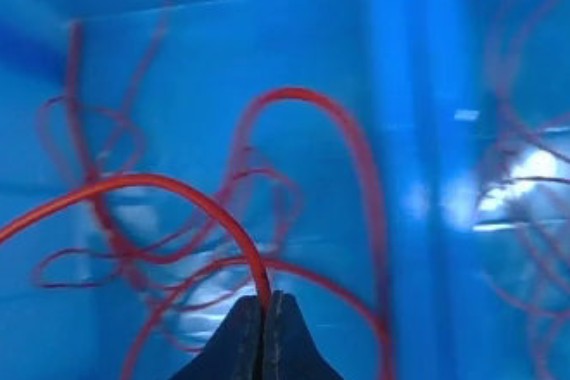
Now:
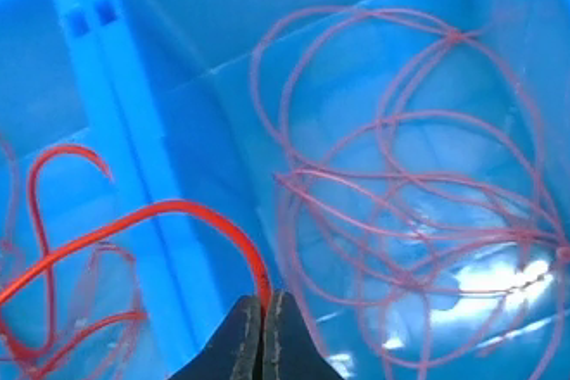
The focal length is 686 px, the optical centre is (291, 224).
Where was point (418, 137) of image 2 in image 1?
out of view
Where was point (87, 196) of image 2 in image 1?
[237, 83]
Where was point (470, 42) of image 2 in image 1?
out of view
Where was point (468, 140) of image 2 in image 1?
out of view
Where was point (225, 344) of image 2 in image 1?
on the gripper
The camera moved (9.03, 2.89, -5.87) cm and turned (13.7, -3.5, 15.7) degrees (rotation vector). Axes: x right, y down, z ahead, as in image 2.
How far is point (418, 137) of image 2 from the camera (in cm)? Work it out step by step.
Same point in image 1: out of view, so can't triangulate
Depth by eye ≈ 31.0 cm
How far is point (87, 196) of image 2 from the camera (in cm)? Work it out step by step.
Same point in image 1: (237, 83)
Lens distortion: small
With the camera's turn undone = (237, 83) rotated by (-13.7, 3.5, -15.7) degrees = (266, 261)
Shift in x = 266 − 87 = 179 px
Pixels from centre = 266 − 291 = -25 px
Depth = (focal length × move right − pixels from centre × move ahead) / shift = (686 × 9.03 − (-25) × (-5.87)) / 179 = (6194.58 − 146.75) / 179 = 6047.83 / 179 = 33.8 cm
